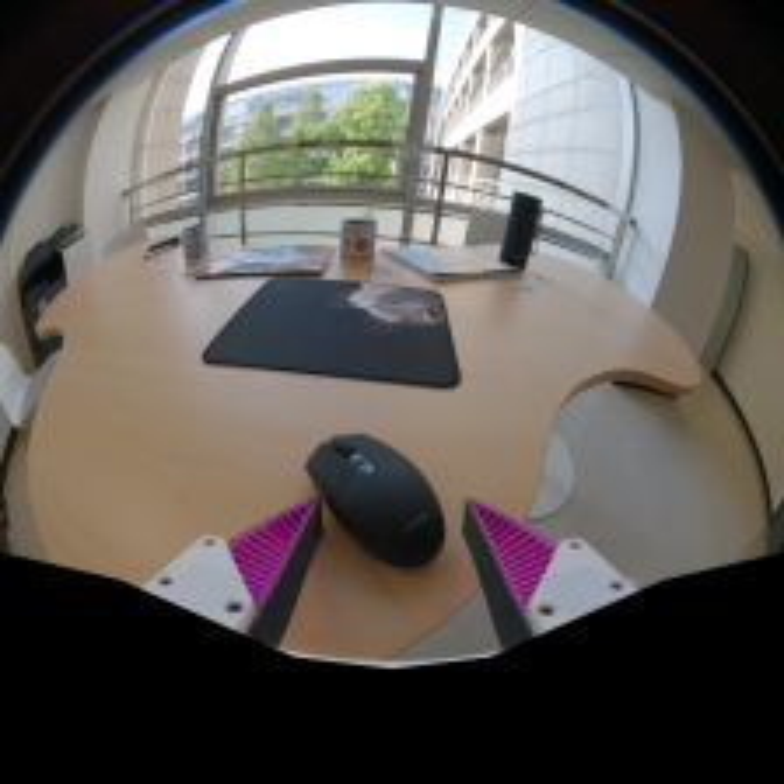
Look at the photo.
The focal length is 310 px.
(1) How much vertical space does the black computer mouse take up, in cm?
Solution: I'd say 4.1 centimeters.
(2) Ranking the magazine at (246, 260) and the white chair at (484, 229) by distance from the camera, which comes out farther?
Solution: The white chair, I'd say.
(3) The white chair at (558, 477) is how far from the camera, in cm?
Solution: 119.7 centimeters.
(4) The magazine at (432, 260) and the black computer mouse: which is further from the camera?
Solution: the magazine
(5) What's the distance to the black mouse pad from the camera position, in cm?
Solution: It's 37.7 centimeters away.
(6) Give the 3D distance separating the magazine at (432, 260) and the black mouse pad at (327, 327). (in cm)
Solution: Around 35.3 centimeters, point to point.
